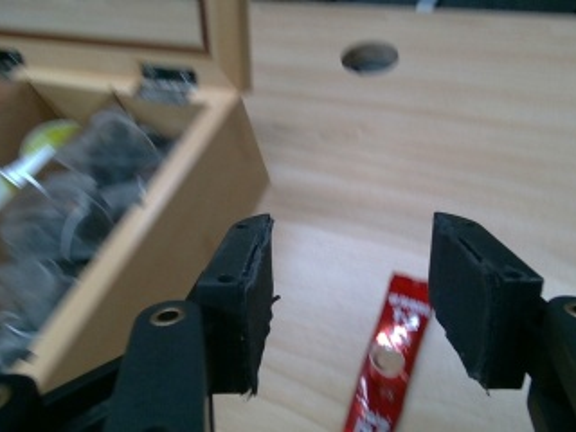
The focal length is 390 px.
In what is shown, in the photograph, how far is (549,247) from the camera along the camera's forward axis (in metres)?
0.203

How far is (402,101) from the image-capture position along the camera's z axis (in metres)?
0.293

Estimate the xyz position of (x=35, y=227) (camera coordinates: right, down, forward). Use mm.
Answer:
(-117, 5, 191)

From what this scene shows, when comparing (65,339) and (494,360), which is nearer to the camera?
(494,360)

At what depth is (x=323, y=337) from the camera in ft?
0.658

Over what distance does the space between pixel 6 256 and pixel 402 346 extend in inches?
7.53

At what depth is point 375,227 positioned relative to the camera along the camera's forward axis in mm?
232

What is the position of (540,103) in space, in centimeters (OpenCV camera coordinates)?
(18.1, -8.1, 26.5)

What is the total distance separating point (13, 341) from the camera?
168 millimetres

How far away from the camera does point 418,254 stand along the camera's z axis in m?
0.216

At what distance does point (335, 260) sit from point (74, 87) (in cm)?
18.8

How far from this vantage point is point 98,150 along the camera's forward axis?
0.683 feet

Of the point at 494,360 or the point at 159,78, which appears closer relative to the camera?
the point at 494,360

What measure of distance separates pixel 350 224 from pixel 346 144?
2.71 inches

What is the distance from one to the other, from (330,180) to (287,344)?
11.1 cm

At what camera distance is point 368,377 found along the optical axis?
0.574 feet

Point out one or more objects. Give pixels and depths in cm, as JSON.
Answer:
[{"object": "sachet", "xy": [386, 355], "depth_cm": 18.2}]
